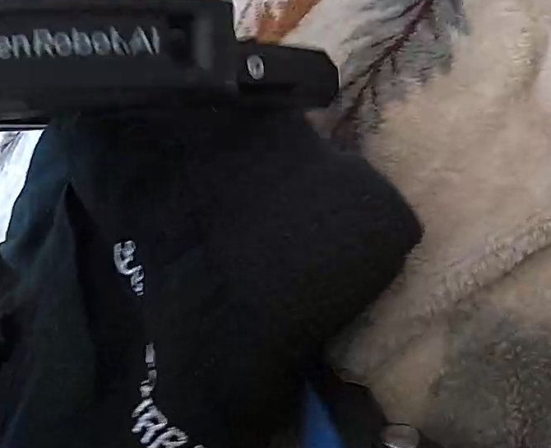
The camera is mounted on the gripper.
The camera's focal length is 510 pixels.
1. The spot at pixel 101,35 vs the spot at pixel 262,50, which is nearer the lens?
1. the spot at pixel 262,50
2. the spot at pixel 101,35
2. the spot at pixel 101,35
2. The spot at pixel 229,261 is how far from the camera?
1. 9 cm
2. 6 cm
1. 9 cm
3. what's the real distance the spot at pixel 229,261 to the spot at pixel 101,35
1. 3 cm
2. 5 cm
2. 5 cm
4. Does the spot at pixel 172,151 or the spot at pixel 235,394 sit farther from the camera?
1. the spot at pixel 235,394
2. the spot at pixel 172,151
2. the spot at pixel 172,151
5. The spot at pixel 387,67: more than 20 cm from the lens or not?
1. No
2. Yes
1. No
